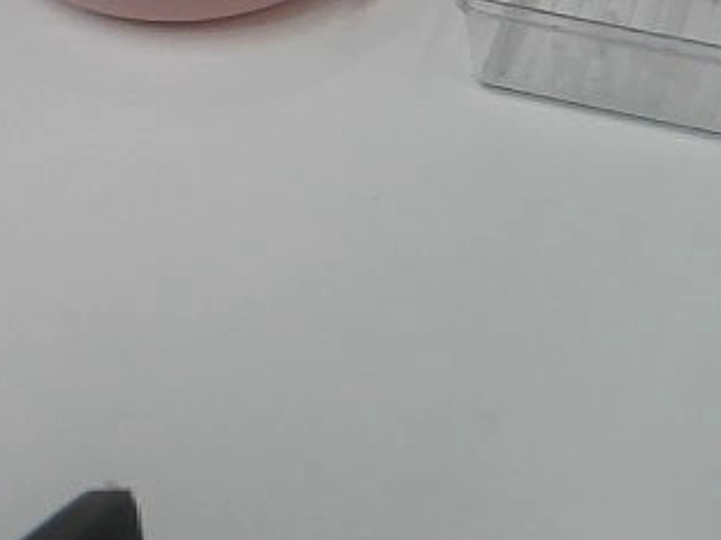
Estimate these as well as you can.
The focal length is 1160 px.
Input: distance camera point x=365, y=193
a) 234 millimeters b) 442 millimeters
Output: b
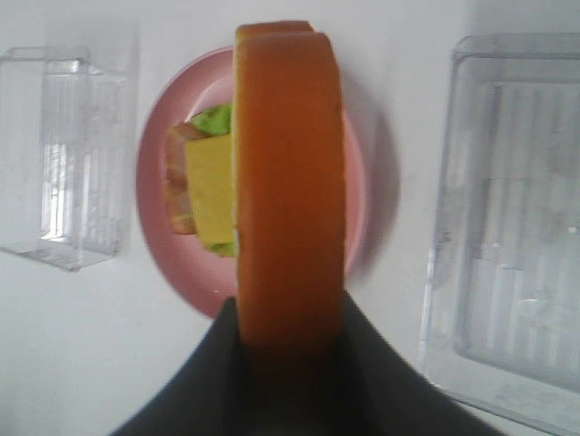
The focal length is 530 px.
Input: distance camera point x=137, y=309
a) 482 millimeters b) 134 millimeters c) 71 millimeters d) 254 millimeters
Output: a
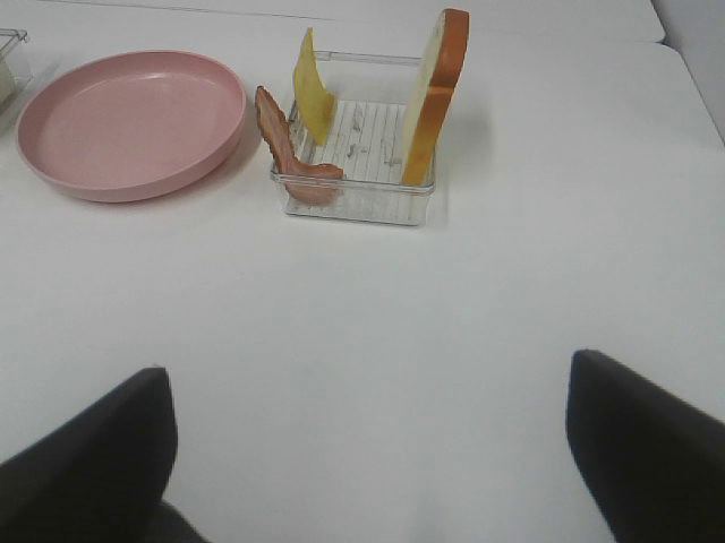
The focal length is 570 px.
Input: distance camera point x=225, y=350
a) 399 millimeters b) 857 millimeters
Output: a
